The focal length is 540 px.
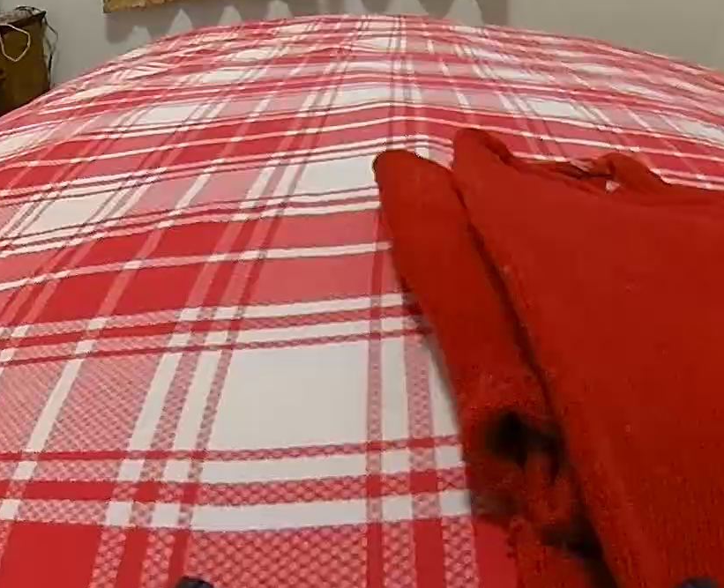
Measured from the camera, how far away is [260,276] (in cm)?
20.2

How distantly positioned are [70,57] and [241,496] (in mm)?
2412

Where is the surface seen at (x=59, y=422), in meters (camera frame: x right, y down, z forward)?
(-0.095, 0.033, 0.145)

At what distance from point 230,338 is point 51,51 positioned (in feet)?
7.883

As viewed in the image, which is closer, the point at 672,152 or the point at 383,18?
the point at 672,152

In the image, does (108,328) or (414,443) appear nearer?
(414,443)

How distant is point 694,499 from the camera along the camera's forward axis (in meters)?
0.094

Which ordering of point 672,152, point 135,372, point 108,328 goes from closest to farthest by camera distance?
point 135,372 < point 108,328 < point 672,152

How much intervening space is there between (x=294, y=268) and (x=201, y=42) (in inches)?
33.13

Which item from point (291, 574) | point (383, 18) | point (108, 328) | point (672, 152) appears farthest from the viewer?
point (383, 18)

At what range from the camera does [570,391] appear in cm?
10.9

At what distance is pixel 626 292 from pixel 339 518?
0.353ft

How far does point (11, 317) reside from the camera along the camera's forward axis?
0.639 feet

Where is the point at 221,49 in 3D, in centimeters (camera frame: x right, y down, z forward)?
(-21.8, -37.9, 74.3)

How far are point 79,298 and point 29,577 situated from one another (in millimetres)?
123

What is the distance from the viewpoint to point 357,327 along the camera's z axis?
6.80 inches

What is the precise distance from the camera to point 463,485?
0.395 ft

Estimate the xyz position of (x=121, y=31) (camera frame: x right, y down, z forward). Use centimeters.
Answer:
(-98.6, -111.4, 185.1)

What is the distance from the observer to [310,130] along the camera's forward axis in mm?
350

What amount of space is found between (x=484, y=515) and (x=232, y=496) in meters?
0.061

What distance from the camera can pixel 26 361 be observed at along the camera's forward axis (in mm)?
170

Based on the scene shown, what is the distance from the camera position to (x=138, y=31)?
6.101 ft

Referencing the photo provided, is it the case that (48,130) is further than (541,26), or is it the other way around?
(541,26)
